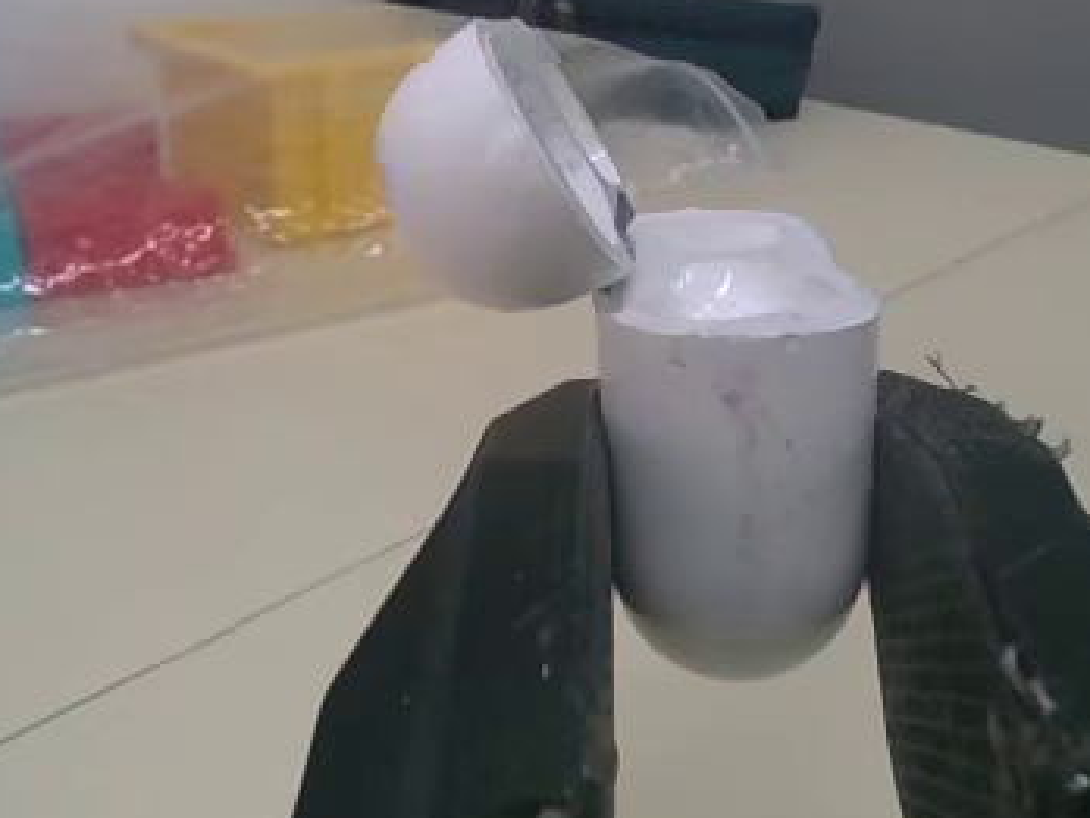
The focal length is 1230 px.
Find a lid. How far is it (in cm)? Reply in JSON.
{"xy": [505, 195], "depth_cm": 8.1}
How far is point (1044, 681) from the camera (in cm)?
6.2
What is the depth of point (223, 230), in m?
0.463
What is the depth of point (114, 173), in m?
0.469
